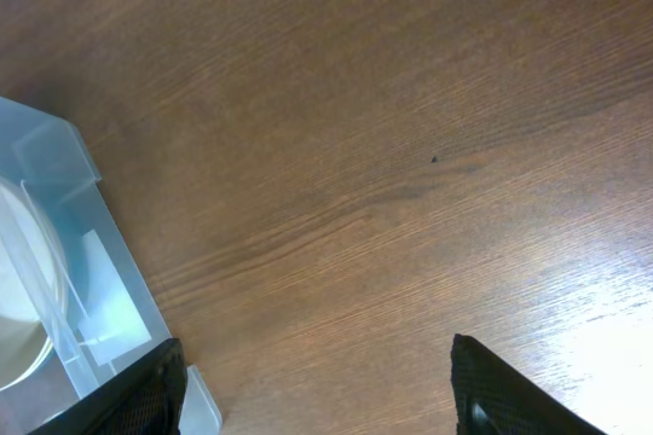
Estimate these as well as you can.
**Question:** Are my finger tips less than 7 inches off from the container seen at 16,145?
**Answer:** No.

